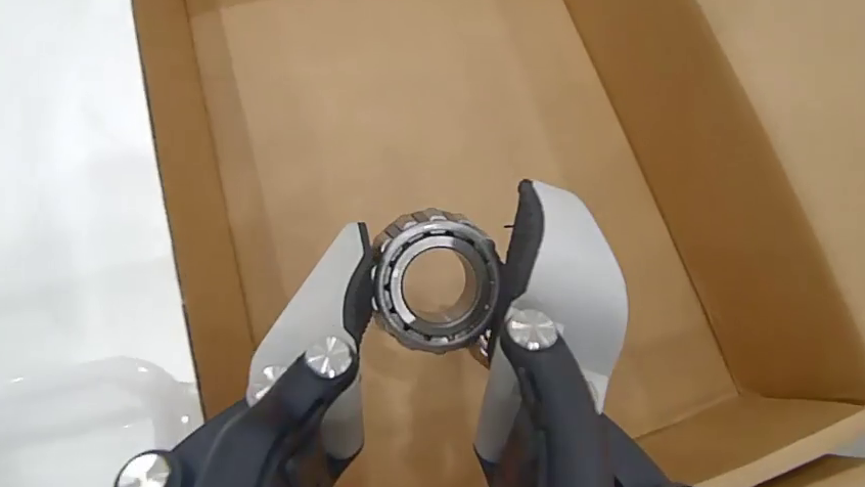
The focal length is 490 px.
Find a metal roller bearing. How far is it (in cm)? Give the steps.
Pixel: (414, 234)
Edges: (437, 210), (437, 352)
Size in the image = 352 − 210 = 142 px
Physical size ≈ 3.6 cm
Depth = focal length × physical size / size in the image = 490 × 3.6 / 142 = 12.4 cm
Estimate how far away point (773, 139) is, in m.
0.176
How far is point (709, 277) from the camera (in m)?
0.216
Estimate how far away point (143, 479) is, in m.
0.072
